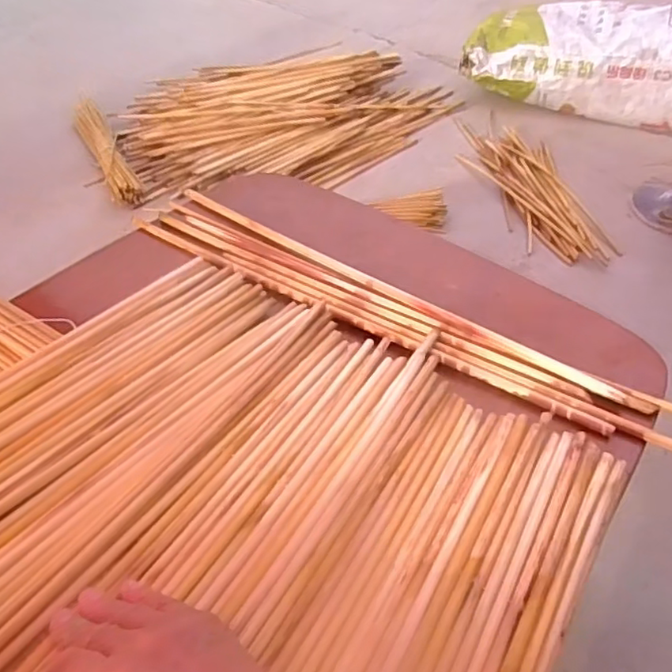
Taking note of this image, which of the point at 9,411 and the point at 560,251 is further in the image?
the point at 560,251

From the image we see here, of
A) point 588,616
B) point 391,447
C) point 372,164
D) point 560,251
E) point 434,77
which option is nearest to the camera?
point 391,447

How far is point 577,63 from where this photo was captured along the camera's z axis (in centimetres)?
160.7

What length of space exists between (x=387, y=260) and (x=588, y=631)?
52.4 cm

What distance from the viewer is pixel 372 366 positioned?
0.518m

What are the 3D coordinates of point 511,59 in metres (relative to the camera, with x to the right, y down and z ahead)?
(0.498, -0.782, 1.664)

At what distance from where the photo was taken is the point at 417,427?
473 millimetres

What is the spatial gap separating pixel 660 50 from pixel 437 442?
1552 mm

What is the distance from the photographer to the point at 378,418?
0.478 metres

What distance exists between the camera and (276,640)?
364 mm

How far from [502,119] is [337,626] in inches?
64.54

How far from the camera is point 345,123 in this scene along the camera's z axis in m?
1.604

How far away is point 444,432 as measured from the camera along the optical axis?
47.1 cm

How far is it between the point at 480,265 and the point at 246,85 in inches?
49.99

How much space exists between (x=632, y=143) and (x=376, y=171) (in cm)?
69.9

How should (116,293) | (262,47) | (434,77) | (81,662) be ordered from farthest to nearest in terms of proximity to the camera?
(262,47)
(434,77)
(116,293)
(81,662)

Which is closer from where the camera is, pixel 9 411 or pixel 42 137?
pixel 9 411

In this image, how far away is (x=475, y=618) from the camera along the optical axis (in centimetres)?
36.6

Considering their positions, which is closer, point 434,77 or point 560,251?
point 560,251

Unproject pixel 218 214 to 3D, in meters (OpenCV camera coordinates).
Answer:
(-0.139, -0.143, 0.694)

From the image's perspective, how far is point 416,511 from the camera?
42.2cm

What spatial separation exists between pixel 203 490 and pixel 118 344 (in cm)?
17.8

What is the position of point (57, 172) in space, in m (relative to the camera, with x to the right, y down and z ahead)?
(-0.744, -0.436, 1.571)
